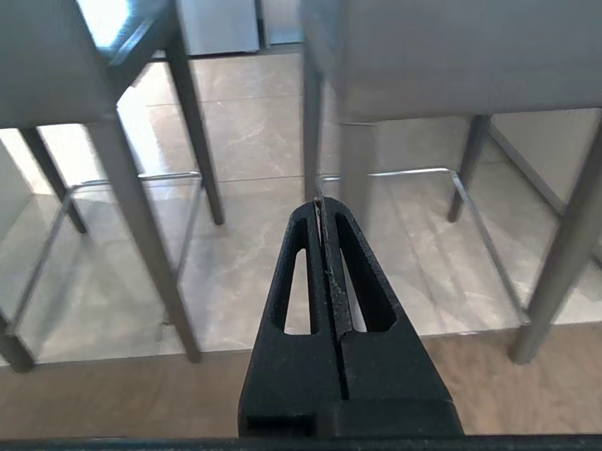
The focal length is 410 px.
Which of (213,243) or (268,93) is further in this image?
(268,93)

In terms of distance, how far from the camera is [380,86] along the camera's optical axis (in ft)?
1.338

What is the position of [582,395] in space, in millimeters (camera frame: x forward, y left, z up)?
(735, -508, -307)

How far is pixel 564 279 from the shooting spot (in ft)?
2.074

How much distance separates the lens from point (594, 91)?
429 mm

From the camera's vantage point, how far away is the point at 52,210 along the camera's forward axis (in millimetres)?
1181

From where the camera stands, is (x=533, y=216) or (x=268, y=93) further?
(x=268, y=93)

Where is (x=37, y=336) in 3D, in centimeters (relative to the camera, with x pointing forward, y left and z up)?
(85.2, 57.2, -24.1)

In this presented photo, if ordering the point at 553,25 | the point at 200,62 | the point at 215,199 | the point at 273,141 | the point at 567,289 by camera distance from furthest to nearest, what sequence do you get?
the point at 200,62 → the point at 273,141 → the point at 215,199 → the point at 567,289 → the point at 553,25

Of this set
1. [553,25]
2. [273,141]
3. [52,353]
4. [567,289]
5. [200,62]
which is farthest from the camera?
[200,62]

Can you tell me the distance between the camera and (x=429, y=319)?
86.4cm

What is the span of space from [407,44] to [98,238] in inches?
38.36

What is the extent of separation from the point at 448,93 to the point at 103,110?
0.376 metres

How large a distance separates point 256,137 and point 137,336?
0.841 m

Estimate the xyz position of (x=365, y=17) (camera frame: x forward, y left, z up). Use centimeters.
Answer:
(36.4, -5.8, 18.7)

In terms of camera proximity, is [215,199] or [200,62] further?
[200,62]

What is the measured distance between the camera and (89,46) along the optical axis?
1.331ft

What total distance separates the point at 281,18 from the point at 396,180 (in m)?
1.295

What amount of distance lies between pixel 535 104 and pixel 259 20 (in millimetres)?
1889

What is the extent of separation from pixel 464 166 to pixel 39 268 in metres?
0.980

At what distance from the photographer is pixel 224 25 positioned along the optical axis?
1.949 metres

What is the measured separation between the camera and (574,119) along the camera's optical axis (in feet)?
3.010

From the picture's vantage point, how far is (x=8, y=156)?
3.715 ft
